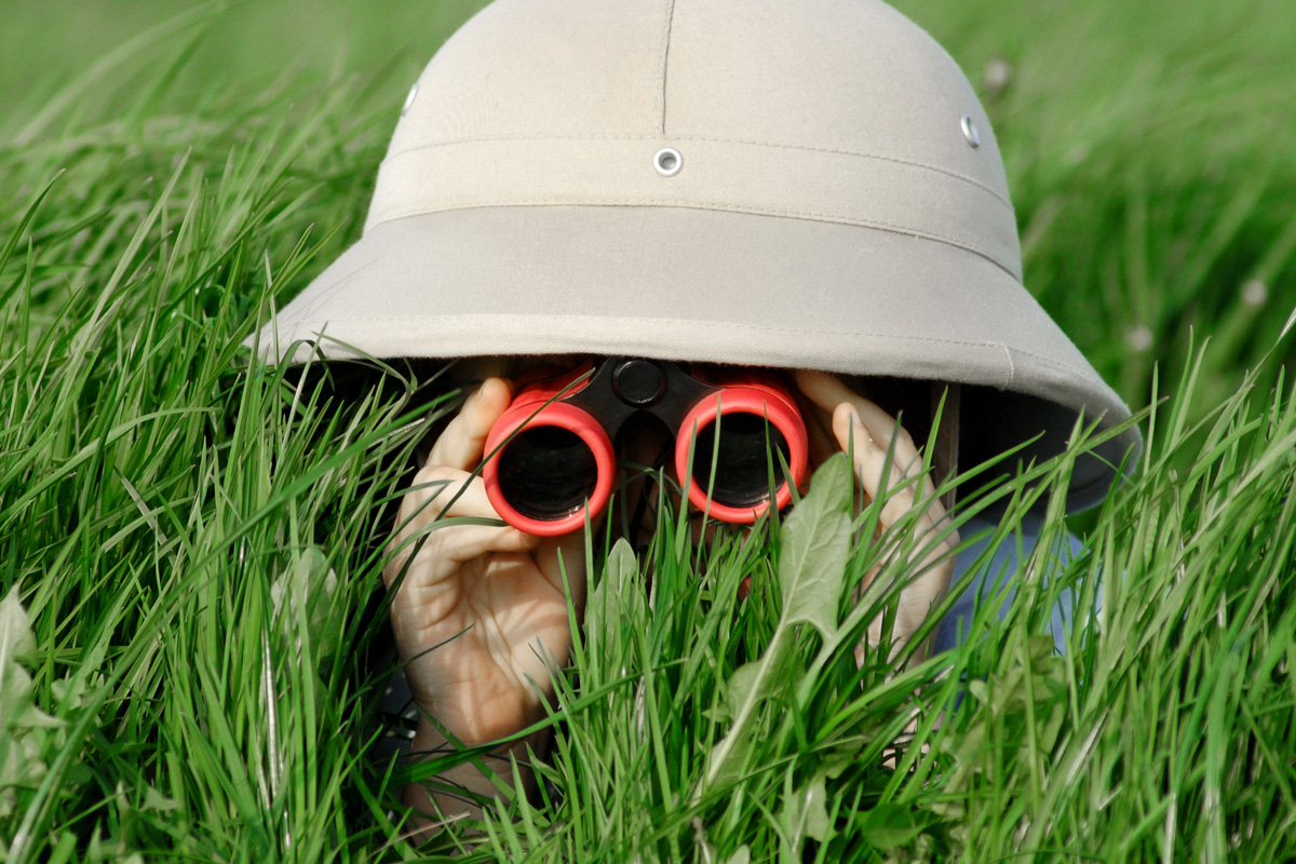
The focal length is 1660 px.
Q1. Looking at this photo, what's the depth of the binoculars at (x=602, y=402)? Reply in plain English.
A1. In camera coordinates, the binoculars at (x=602, y=402) have a depth of 0.553 metres.

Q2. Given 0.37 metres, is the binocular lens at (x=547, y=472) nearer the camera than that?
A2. No

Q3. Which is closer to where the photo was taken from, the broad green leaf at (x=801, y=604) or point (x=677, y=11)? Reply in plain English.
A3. For the broad green leaf at (x=801, y=604) versus point (x=677, y=11), closer to the camera is the broad green leaf at (x=801, y=604).

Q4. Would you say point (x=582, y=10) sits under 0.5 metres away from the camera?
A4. No

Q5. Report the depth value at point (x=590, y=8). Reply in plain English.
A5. The distance between the camera and point (x=590, y=8) comes out to 0.607 metres.

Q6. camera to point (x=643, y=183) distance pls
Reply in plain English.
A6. Point (x=643, y=183) lies at roughly 0.574 metres from the camera.

